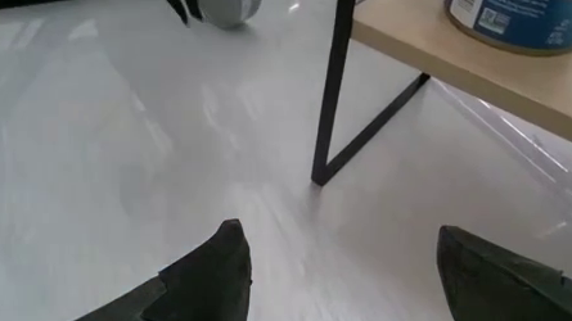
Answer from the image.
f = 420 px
**Estimate the distance that separates the spot at pixel 31,292 and the spot at pixel 302,200. Measure in cm. No need to be exact.**
20

**Tell me how far it is between the spot at pixel 108,90 and the spot at pixel 408,46. Measure in cm. No need to be exact.**
31

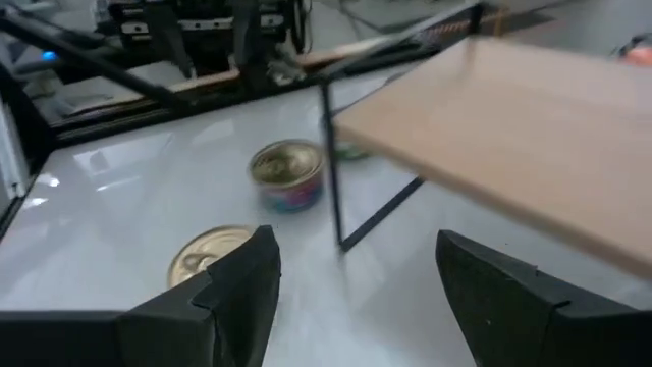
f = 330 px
**Estimate the distance that separates the spot at pixel 74,201 and the spot at pixel 74,214. Measure in cm. No need to be exact.**
3

**Tell me how far it is between the spot at pixel 523,150 and the spot at pixel 551,218. Measure in cm. No need to be exact.**
5

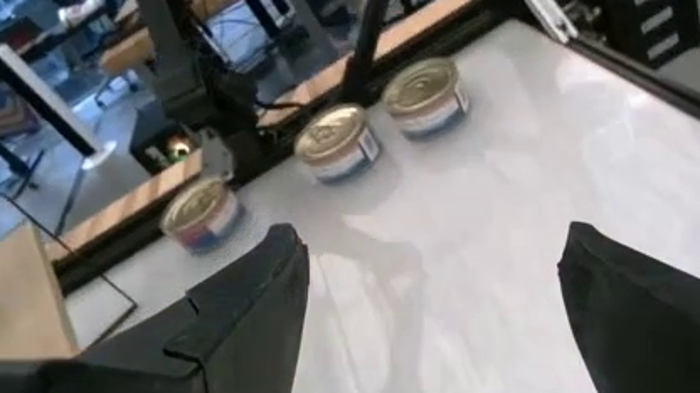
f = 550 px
**Estimate the distance that separates the spot at pixel 339,324 and the spot at pixel 616,0. Measure in cm. No need to be exact.**
53

**Tell me how far it is between the spot at pixel 177,340 and the spot at pixel 448,259. Measure in cm. No need to be exact.**
37

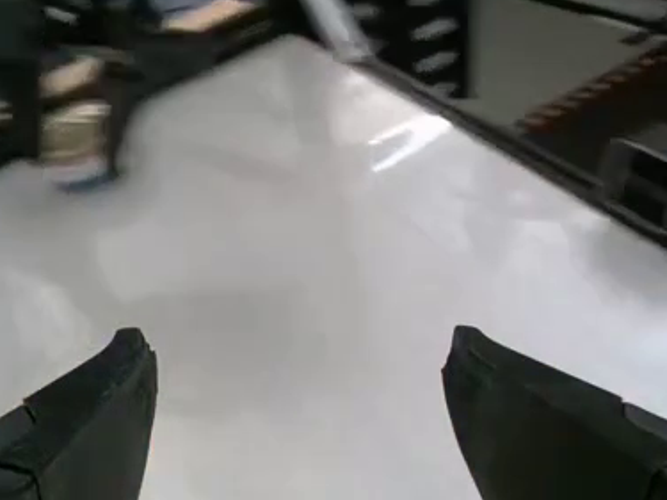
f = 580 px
**Estimate the distance that separates the spot at pixel 541,449 and the spot at pixel 474,319. Measure in cm. No need to be exact.**
25

**Tell me how far it is between the spot at pixel 566,367 and the spot at pixel 616,4. Measure in cm. No need to be exact.**
234

